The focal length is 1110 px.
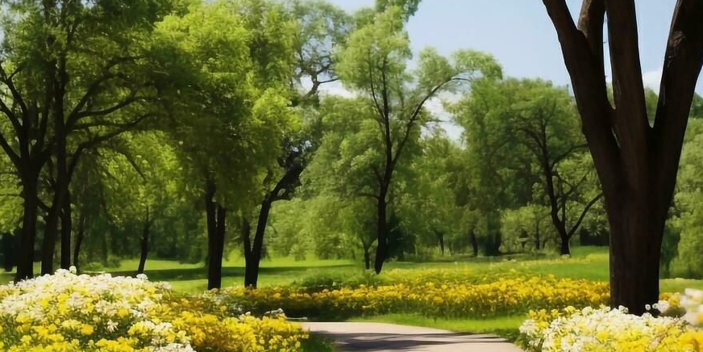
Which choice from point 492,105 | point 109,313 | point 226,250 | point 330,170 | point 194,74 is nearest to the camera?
point 109,313

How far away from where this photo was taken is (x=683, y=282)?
121 ft

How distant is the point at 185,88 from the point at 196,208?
17388 millimetres

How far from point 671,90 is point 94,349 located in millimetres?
6951

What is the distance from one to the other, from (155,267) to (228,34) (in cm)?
5240

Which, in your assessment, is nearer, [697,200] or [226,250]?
[697,200]

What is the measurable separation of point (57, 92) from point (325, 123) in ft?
52.1

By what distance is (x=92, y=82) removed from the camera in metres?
24.9

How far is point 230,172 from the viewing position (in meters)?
24.6

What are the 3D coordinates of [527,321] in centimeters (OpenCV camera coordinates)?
(234, 194, 1488)

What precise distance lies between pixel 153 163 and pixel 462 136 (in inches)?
1389

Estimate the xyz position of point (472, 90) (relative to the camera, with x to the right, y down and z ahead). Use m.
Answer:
(5.60, -3.94, 51.93)

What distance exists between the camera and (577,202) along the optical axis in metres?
61.6

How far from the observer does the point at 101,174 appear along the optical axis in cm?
2910

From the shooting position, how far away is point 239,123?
24731 millimetres

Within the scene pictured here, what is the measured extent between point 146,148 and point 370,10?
57.8 ft

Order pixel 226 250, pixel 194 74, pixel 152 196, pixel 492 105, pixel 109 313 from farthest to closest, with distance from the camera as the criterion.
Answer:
pixel 226 250, pixel 492 105, pixel 152 196, pixel 194 74, pixel 109 313

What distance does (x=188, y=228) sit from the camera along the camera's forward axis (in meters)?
54.9

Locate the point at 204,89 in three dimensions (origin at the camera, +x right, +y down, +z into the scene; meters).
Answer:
(-3.29, -1.93, 24.65)

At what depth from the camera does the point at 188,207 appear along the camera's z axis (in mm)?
48372

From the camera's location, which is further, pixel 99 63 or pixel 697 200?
pixel 697 200

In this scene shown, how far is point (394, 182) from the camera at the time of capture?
134 feet

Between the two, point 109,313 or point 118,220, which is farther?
point 118,220
